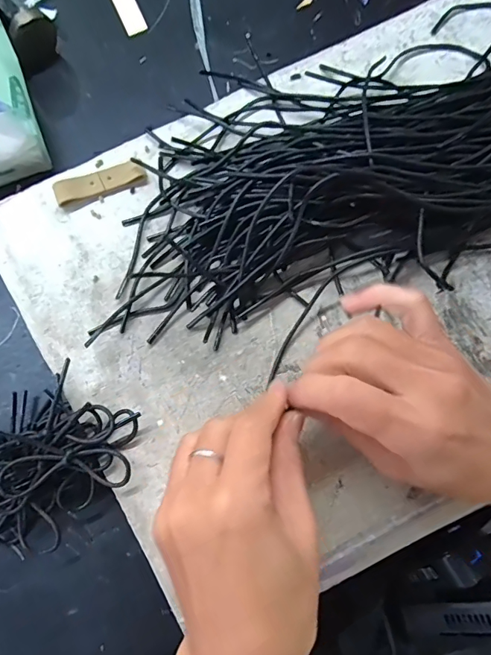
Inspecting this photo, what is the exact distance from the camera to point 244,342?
0.903 ft

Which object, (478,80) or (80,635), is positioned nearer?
(80,635)

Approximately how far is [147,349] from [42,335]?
2.60 inches

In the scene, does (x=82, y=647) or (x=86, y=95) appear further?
(x=86, y=95)

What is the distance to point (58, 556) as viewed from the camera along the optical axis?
0.820 ft

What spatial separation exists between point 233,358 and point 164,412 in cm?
5.4

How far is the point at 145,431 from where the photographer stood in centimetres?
25.3

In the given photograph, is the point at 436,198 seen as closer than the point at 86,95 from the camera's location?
Yes

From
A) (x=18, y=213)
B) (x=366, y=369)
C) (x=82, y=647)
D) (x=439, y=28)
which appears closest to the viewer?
(x=366, y=369)

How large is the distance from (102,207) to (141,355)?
0.104m

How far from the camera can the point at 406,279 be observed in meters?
0.294

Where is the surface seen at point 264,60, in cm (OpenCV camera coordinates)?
(1.4, -20.9, 37.1)

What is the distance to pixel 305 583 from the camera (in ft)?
0.550

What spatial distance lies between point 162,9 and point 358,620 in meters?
0.491

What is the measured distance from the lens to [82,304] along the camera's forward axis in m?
0.272

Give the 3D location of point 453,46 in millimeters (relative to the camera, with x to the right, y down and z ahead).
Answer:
(147, -199, 350)

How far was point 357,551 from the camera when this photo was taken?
0.244 metres

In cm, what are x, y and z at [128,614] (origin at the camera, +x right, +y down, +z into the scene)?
(-6.9, 16.9, 24.0)

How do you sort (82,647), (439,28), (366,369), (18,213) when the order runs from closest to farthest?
(366,369), (82,647), (18,213), (439,28)

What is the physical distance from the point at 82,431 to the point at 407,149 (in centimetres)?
25.3

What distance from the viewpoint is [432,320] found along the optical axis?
8.95 inches

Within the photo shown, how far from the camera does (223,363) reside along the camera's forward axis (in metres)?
0.270

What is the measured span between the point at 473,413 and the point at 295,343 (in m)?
0.106
